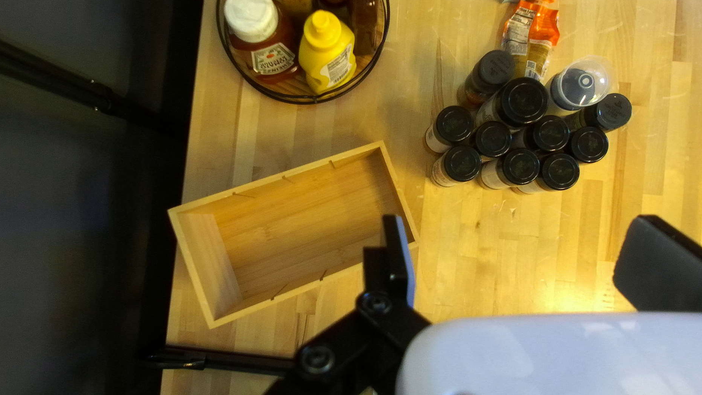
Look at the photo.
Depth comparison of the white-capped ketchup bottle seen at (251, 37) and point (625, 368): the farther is the white-capped ketchup bottle seen at (251, 37).
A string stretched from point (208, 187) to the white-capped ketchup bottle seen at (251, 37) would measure 248 millimetres.
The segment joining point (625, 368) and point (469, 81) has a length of 498 millimetres.
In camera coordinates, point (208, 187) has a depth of 585 millimetres.
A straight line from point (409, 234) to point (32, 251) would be 492 millimetres long.
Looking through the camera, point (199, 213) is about 502 millimetres away.
